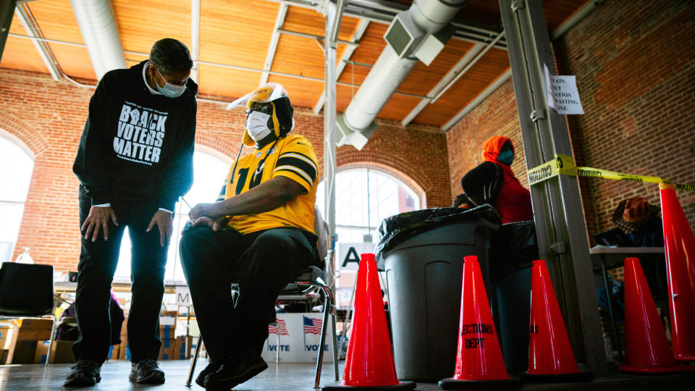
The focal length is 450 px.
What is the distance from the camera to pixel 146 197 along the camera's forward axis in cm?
201

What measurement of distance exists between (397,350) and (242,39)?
21.9ft

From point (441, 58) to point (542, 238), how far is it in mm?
6474

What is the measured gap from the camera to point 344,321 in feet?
22.5

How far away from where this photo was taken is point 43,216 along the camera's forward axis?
759 cm

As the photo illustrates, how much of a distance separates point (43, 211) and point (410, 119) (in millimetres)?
7214

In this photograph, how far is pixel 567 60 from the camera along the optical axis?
7.12 metres

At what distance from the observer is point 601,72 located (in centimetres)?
641

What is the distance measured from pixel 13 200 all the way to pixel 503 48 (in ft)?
29.7

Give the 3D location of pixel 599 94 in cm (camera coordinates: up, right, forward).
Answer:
(146, 363, 643)

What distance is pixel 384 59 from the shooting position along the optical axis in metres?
6.95

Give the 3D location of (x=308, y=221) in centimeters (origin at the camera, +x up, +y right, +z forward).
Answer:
(-10, -15, 178)

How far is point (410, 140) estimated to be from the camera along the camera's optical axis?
10047mm

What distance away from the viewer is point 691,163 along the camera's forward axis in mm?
5117

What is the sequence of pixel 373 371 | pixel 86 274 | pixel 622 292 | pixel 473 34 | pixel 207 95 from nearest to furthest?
1. pixel 373 371
2. pixel 86 274
3. pixel 622 292
4. pixel 473 34
5. pixel 207 95

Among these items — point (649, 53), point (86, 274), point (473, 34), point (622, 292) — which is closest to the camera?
point (86, 274)

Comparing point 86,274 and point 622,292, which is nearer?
point 86,274

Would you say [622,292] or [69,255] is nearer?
[622,292]

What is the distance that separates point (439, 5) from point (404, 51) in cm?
83

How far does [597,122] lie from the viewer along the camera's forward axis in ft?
21.2

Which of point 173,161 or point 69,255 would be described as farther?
point 69,255

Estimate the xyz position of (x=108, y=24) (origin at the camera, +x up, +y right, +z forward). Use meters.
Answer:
(2.40, -3.35, 6.25)

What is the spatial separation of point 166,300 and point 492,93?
24.0 ft
